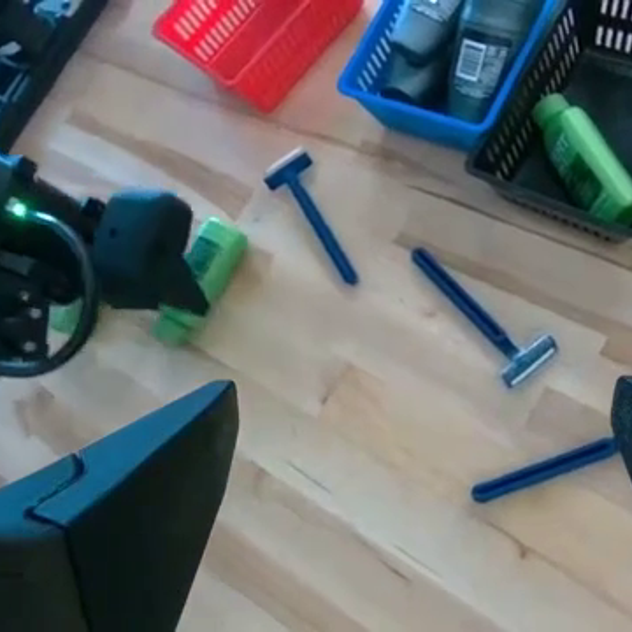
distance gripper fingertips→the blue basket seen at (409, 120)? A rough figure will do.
I estimate 310 mm.

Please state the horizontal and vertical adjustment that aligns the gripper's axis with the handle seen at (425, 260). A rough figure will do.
To center the handle seen at (425, 260) on the tool axis, the gripper moves 16 mm right and 46 mm down.

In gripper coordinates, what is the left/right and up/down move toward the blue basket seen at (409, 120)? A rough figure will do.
The gripper should go 5 mm right and 43 mm up.

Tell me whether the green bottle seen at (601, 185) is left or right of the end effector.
Looks like right.

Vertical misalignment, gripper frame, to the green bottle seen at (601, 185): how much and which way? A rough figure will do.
Jog 9 mm up.

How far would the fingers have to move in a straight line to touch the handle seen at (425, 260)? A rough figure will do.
283 mm, roughly.

